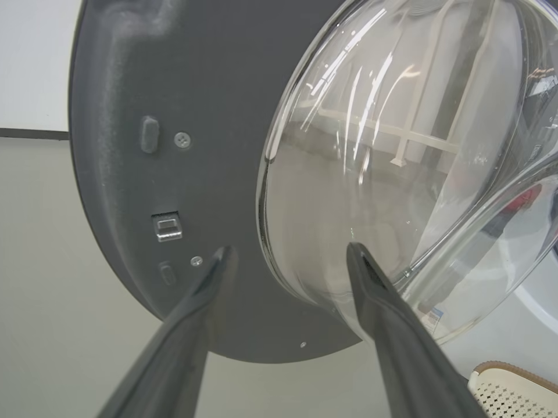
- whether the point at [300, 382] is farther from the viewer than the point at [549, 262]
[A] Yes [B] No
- A
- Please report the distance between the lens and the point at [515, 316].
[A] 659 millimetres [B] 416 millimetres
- B
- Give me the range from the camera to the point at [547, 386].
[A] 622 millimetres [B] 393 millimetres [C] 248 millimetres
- B
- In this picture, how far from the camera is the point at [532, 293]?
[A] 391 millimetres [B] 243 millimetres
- A
